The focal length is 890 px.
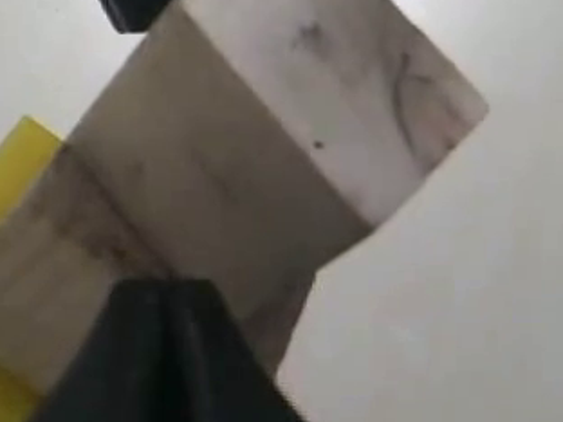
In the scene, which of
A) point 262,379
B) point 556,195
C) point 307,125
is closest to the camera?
point 262,379

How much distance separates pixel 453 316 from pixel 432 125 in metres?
0.337

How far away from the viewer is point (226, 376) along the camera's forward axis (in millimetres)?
93

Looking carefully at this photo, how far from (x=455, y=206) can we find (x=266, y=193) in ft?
1.254

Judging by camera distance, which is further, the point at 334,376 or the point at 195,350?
the point at 334,376

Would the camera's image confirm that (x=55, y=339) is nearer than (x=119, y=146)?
No

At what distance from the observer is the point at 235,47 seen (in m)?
0.113

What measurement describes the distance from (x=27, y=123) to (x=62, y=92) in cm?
18.2

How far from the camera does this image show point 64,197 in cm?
13.4

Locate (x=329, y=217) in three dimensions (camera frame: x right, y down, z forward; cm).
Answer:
(0.6, 0.1, 11.7)

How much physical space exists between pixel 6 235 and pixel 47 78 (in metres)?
0.245

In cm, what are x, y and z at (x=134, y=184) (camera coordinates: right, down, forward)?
(-2.1, -0.4, 12.8)

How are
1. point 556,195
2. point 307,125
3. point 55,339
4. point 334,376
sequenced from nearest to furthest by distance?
point 307,125, point 55,339, point 334,376, point 556,195

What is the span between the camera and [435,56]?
0.134 m

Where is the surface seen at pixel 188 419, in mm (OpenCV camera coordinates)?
(-9, 20, 87)

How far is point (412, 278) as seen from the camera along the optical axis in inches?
17.61

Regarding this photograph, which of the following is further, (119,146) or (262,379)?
(119,146)

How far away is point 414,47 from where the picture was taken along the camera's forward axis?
5.20 inches

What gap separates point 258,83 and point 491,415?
0.357m

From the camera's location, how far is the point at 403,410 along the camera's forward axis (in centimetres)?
40.9

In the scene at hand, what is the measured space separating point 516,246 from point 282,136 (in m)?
0.411

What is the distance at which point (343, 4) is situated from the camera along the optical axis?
12.8cm

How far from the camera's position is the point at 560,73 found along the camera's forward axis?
0.609 meters
